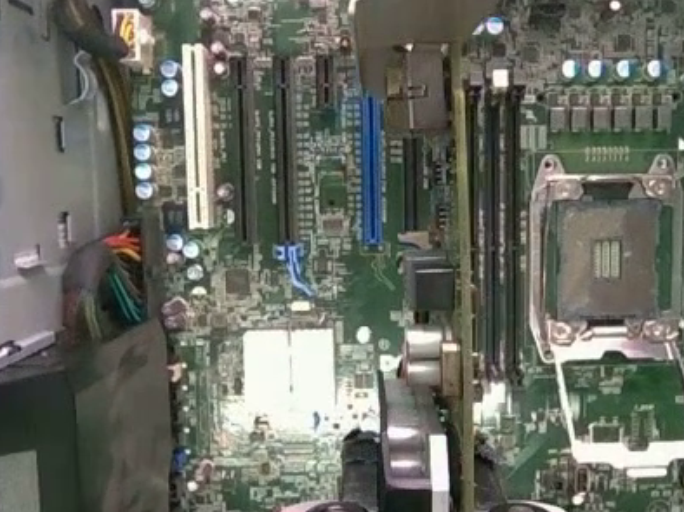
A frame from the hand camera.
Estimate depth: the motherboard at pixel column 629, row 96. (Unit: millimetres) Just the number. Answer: 332
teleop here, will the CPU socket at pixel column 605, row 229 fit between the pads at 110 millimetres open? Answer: yes
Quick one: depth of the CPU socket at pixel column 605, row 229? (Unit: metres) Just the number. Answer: 0.335
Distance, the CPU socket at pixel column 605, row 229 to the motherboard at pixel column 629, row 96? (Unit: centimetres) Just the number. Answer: 6.6
